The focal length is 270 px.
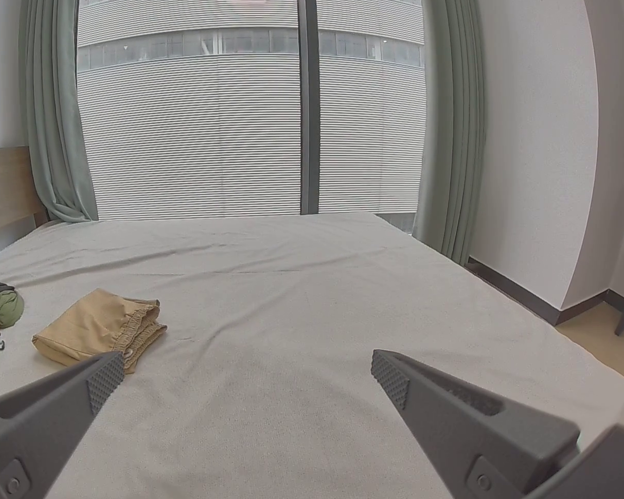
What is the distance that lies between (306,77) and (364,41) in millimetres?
453

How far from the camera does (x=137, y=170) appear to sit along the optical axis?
1.273m

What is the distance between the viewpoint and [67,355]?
0.359m

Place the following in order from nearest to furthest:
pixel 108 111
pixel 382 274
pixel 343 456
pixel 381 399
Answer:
1. pixel 343 456
2. pixel 381 399
3. pixel 382 274
4. pixel 108 111

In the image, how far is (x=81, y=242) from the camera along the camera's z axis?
0.895 meters

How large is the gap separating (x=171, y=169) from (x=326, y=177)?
91.7 cm

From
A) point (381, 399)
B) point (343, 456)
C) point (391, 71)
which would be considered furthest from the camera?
point (391, 71)

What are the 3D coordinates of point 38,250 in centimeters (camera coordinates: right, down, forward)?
(-113.1, 3.7, 75.4)

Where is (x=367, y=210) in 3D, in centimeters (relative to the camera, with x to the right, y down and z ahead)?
(35.1, -24.2, 170.2)

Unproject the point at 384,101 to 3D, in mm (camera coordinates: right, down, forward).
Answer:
(478, -880, 1499)

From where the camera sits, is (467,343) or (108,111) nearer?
(467,343)

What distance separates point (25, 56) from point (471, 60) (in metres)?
2.664

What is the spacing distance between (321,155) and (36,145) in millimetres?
1633

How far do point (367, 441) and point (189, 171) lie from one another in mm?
1489

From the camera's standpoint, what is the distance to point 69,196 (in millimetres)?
1075

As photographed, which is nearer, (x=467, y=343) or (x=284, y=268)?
(x=467, y=343)

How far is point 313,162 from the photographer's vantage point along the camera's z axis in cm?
148.9

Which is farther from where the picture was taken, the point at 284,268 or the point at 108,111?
the point at 108,111

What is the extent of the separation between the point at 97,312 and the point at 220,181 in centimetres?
113.9

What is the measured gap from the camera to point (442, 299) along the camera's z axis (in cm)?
74.0

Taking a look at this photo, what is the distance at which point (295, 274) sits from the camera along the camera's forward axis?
2.721ft

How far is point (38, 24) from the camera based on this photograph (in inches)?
24.13

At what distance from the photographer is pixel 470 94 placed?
144.6 centimetres
